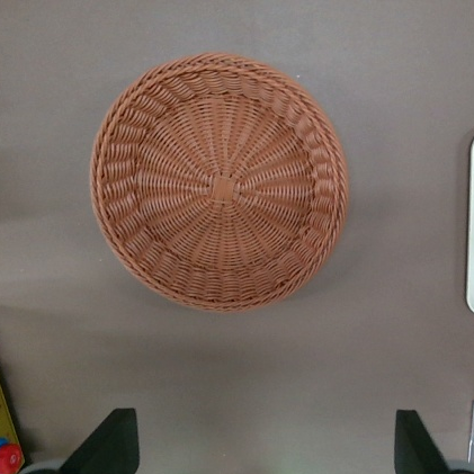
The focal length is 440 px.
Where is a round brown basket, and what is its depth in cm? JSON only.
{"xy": [221, 168], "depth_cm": 52.6}
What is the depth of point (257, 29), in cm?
49.5
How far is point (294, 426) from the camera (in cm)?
68.3
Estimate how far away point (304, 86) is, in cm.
51.8
